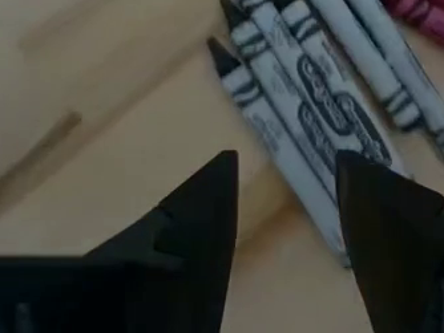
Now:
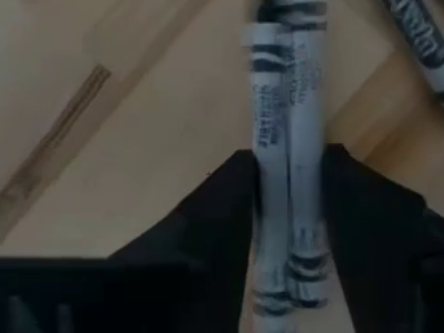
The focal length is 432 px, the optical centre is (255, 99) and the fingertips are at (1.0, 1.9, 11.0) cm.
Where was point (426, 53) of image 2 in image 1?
[317, 143]
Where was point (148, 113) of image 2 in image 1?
[105, 156]
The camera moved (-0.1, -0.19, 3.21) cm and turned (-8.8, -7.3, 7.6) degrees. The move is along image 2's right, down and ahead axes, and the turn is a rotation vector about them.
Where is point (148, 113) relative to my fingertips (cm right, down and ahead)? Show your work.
In image 1: (105, 156)
Lens distortion: small
With the camera's turn undone = (105, 156) rotated by (8.8, 7.3, -7.6) degrees = (170, 104)
Parallax in x = 170 - 148 = 22 px
Pixels from centre = 170 - 255 = -85 px
Depth = (focal length * move right - pixels from centre * move ahead) / parallax = (432 * (-0.1) - (-85) * 3.21) / 22 = (-43.2 - (-272.85)) / 22 = 229.65 / 22 = 10.4 cm
Right of the camera = (x - centre x) * depth / focal length = (148 - 255) * 10.4 / 432 = -2.6 cm
Down from the camera = (y - centre y) * depth / focal length = (113 - 99) * 10.4 / 432 = 0.3 cm
From the fingertips = (right, down, depth) - fingertips = (-2.6, 0.3, 10.4) - (1.0, 1.9, 11.0) = (-3.6, -1.6, -0.6) cm
Between the fingers? maybe
